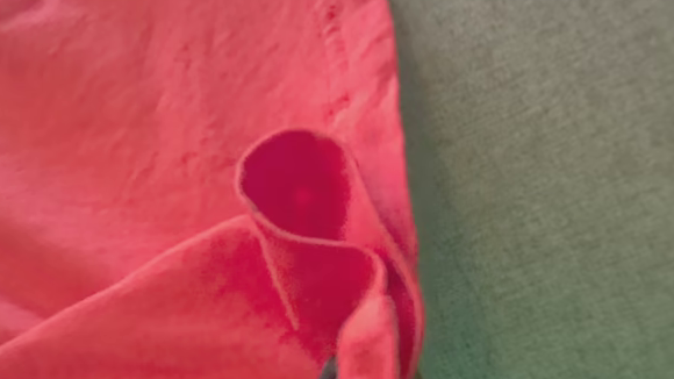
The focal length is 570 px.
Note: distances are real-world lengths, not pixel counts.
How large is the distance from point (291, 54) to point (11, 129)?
0.083 meters

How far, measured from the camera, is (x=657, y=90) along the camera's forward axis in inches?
4.44

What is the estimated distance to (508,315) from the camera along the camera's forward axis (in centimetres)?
11.2

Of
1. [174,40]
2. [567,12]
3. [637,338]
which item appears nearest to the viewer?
[637,338]

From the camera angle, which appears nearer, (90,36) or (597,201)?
(597,201)

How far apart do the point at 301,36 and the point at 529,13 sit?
0.051m

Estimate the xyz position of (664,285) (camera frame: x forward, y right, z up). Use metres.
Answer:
(0.104, 0.061, -0.018)

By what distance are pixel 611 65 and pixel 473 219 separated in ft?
0.134

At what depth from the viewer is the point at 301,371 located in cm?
11.1

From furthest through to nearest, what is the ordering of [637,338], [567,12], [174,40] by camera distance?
[174,40] → [567,12] → [637,338]

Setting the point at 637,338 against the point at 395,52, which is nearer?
the point at 637,338

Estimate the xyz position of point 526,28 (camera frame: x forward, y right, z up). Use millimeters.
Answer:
(126, 40, 34)

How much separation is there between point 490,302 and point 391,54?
58 mm

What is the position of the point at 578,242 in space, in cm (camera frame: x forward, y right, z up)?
(11.0, 4.7, -1.0)

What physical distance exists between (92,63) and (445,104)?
3.73 inches

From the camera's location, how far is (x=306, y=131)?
10.9 cm

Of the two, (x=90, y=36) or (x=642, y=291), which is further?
(x=90, y=36)

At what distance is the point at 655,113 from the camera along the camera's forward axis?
112 millimetres

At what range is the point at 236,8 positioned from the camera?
0.150 metres

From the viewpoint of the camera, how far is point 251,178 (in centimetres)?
11.0

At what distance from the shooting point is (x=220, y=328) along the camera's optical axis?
0.386ft

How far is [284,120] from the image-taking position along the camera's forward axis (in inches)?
5.23

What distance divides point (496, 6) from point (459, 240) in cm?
5.2
